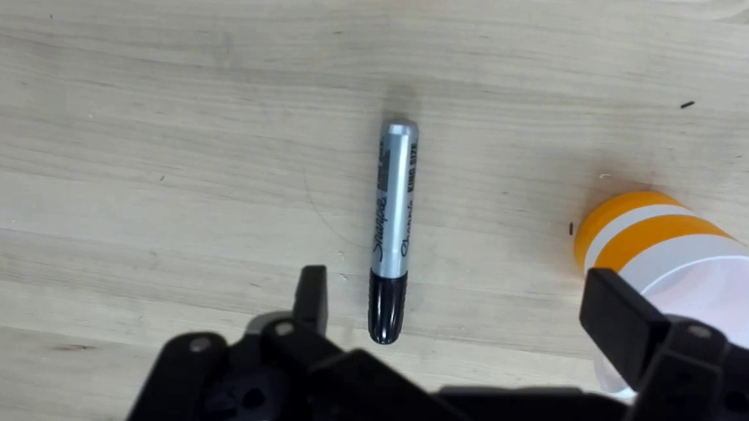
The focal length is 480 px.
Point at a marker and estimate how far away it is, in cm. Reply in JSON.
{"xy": [396, 214], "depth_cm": 26.5}
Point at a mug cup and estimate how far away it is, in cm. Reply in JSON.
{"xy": [650, 236], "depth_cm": 22.6}
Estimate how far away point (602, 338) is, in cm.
14.8
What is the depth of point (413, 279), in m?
0.309
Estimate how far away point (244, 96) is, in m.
0.266
